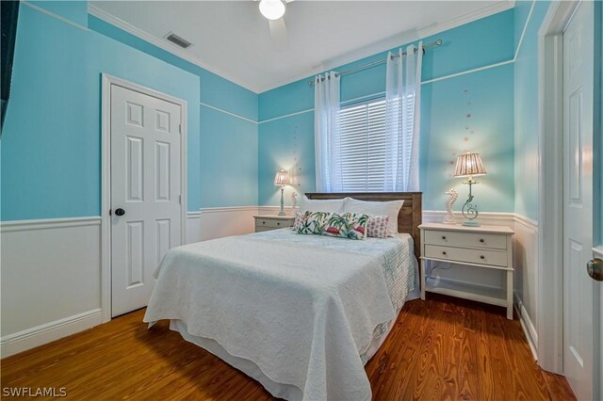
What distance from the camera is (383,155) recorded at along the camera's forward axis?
315cm

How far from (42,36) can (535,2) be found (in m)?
3.57

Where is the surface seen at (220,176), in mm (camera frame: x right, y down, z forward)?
(-1243, -371, 3805)

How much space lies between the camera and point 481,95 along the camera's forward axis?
257cm

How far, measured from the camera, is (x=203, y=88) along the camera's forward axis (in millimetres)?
3545

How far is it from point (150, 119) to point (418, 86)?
294cm

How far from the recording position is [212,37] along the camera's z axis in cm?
294

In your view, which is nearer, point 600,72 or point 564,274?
point 600,72

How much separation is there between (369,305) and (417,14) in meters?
2.93

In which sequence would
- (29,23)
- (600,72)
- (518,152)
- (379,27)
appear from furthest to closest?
(379,27), (518,152), (29,23), (600,72)

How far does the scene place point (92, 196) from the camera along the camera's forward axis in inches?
84.0

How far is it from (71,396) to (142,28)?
11.1 ft

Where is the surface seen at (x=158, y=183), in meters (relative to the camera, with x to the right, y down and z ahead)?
(-1.52, -0.19, 2.63)

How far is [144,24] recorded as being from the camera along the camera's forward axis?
8.92 ft

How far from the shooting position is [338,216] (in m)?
2.58

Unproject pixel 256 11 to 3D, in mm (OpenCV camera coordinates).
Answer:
(-458, -1931, 2521)

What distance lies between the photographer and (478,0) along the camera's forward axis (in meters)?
2.40

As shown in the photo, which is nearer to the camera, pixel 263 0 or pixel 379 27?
pixel 263 0

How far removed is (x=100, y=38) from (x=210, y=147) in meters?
1.66

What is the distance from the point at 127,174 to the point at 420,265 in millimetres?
3058

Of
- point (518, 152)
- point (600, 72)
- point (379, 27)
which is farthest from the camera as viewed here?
point (379, 27)

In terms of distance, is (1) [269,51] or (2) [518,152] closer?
(2) [518,152]

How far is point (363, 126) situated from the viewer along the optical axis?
3.30m
